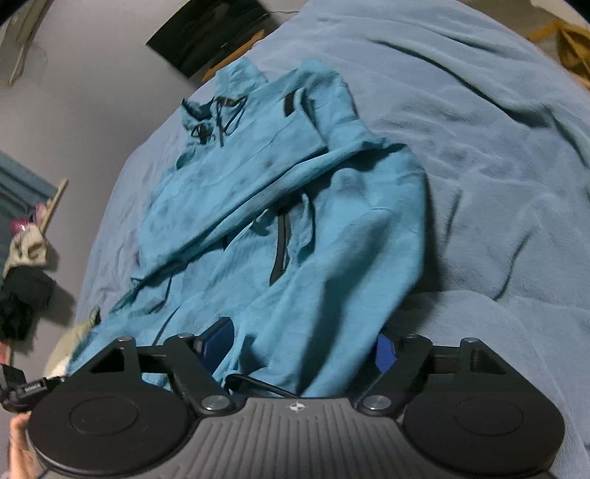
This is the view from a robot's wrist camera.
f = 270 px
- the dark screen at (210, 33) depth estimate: 1.256 m
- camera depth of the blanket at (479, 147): 0.264 m
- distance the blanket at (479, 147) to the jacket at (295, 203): 0.266 m
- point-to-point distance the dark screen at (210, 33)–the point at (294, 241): 1.784 m
